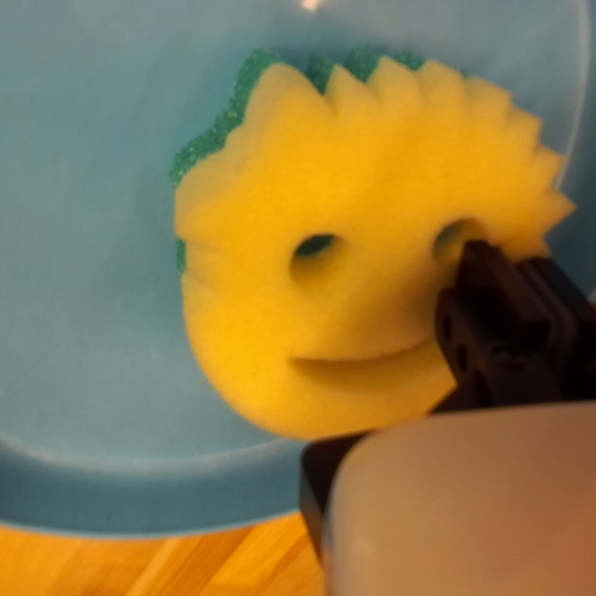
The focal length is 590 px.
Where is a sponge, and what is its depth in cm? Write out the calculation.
Pixel: (378, 298)
Edges: (231, 406), (461, 74)
Size in the image = √((461 − 231)² + (406 − 74)²) = 404 px
Actual size ≈ 9.7 cm
Depth = focal length × actual size / size in the image = 590 × 9.7 / 404 = 14.2 cm
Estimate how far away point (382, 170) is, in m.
0.131
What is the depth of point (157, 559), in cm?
25.5
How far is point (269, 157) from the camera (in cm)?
12.3
